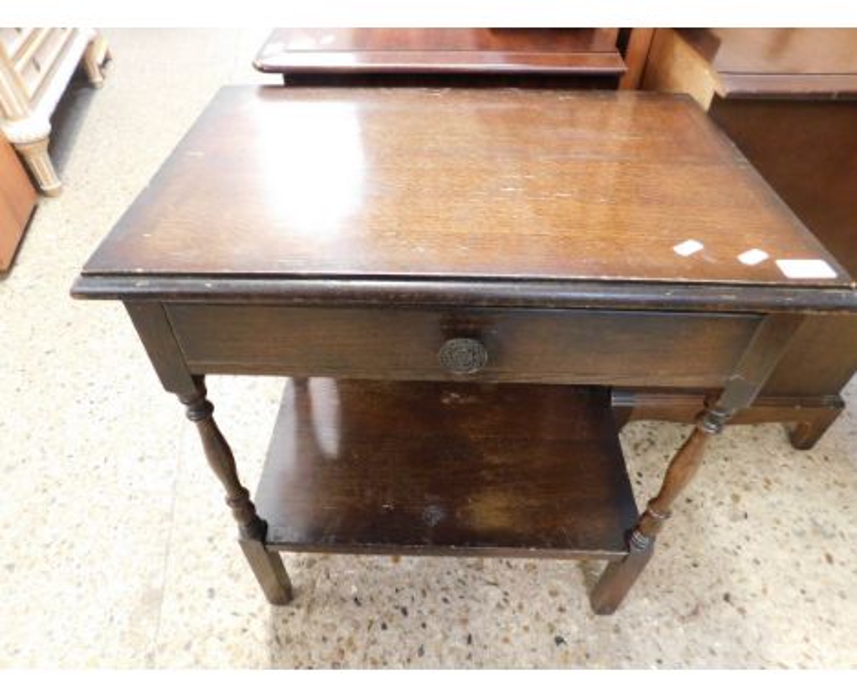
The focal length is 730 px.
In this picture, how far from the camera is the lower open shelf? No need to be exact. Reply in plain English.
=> The estimated depth of the lower open shelf from the camera is 1030 mm.
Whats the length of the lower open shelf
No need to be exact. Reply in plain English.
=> From one end to the other, the lower open shelf is roughly 507 mm.
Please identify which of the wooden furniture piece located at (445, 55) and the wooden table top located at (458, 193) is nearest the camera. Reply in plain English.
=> The wooden furniture piece located at (445, 55) and the wooden table top located at (458, 193) differ in depth, and the closer of them is the wooden table top.
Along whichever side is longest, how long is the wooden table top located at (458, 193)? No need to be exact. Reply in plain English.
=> At its longest, the wooden table top located at (458, 193) measures roughly 671 mm.
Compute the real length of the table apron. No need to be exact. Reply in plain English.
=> From one end to the other, the table apron is roughly 562 mm.
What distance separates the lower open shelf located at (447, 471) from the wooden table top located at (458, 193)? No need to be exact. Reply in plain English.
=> The direct distance between the lower open shelf located at (447, 471) and the wooden table top located at (458, 193) works out to 428 mm.
